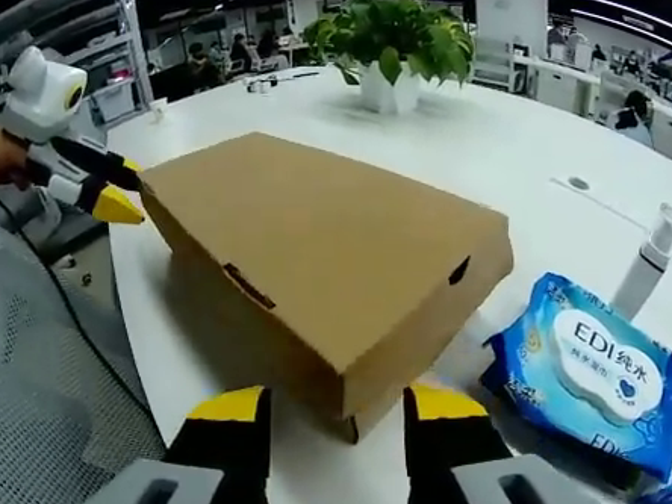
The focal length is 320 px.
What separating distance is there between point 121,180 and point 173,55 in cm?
677.9

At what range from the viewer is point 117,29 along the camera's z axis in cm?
218.4

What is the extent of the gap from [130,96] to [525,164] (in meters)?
2.33

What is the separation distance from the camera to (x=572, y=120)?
26.44 inches

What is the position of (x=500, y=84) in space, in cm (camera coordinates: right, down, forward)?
(164.4, -168.0, 256.7)

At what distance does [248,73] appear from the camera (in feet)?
16.64

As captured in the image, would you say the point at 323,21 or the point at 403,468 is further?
the point at 323,21

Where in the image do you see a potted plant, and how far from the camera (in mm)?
(395, 43), 542 mm

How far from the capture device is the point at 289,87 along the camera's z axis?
3.598ft

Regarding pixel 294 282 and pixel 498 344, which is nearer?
pixel 294 282

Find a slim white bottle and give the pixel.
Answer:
(645, 279)

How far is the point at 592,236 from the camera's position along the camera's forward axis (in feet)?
0.97

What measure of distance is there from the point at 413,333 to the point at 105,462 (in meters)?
0.23

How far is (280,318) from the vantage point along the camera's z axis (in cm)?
12.3

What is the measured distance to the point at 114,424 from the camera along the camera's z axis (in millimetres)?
177

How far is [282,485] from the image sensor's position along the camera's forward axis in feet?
0.50

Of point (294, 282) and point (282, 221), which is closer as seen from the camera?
point (294, 282)

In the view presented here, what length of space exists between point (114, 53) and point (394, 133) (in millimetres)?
2482

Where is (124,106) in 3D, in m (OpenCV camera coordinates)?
(-1.471, -1.010, 1.696)

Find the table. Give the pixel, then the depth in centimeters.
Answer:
[530,180], 40.4 centimeters
